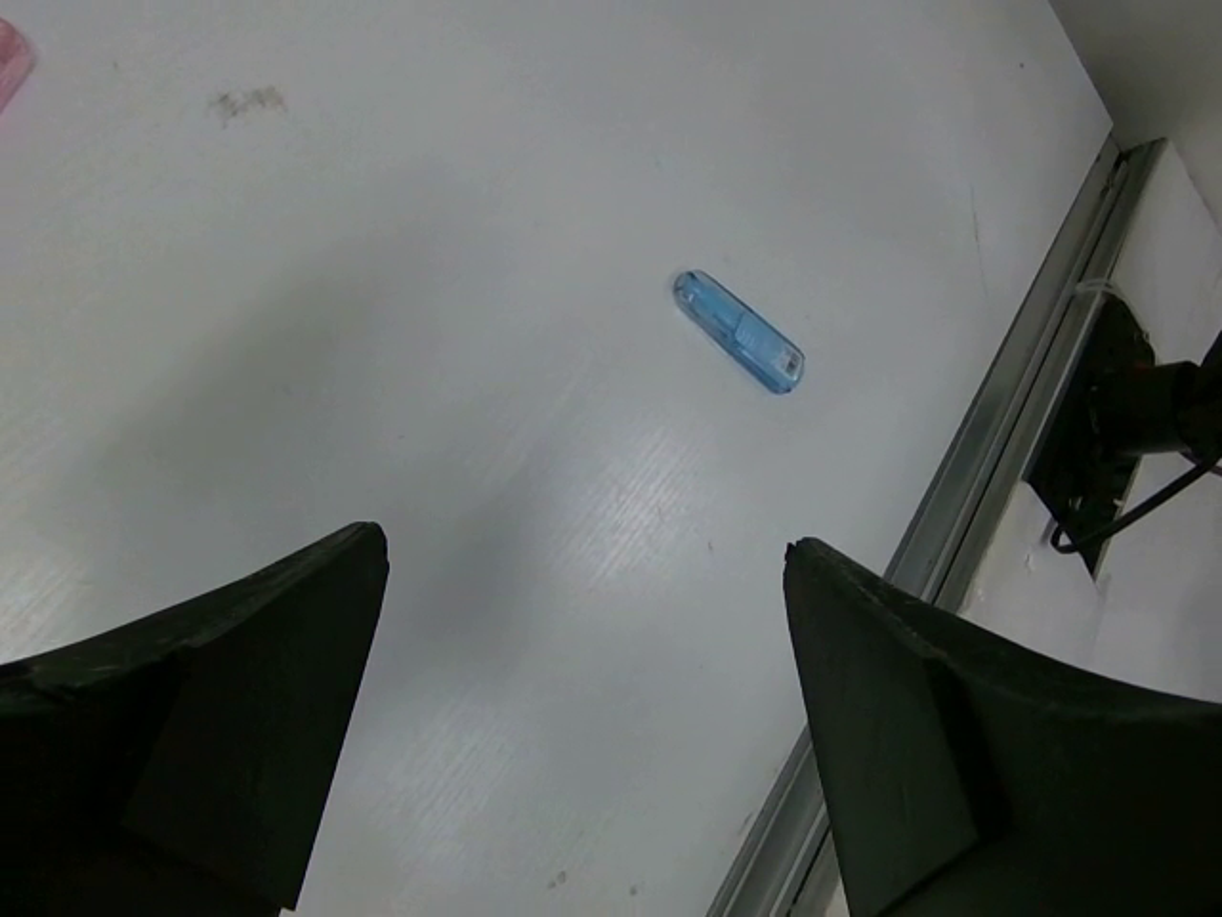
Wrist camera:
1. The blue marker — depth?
~38.1 cm
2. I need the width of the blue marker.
~2.5 cm
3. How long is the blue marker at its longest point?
~8.6 cm
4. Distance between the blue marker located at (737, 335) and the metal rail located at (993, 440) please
~24.5 cm
